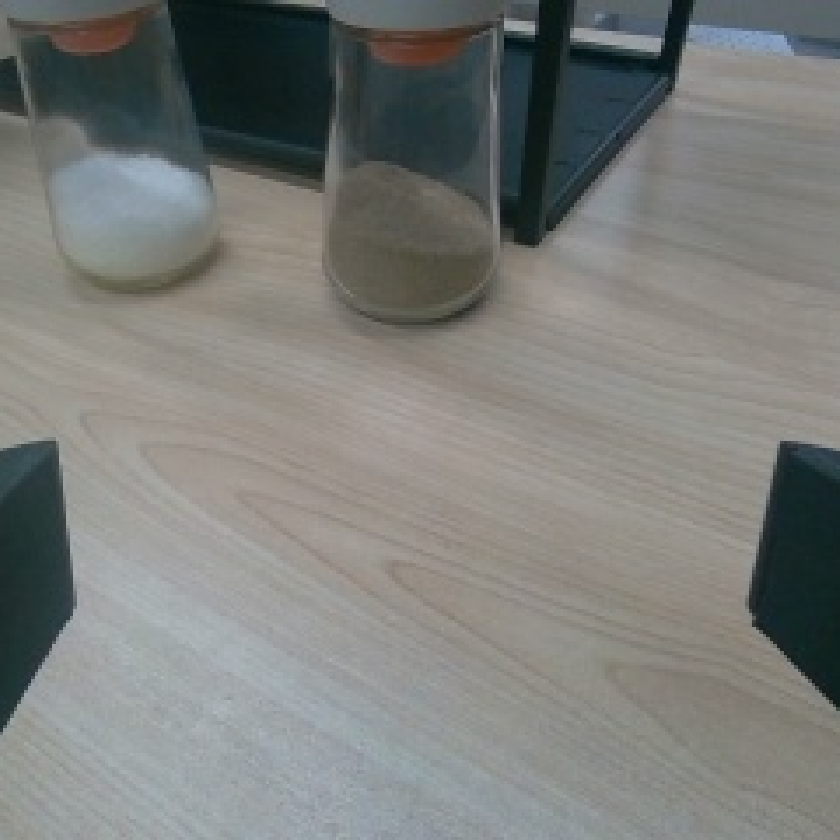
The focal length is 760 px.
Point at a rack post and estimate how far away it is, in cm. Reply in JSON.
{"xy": [547, 117], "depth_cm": 26.3}
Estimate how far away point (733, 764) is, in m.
0.16
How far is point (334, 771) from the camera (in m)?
0.16
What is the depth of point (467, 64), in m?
0.22
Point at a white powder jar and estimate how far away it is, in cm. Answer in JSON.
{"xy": [124, 148], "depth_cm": 26.1}
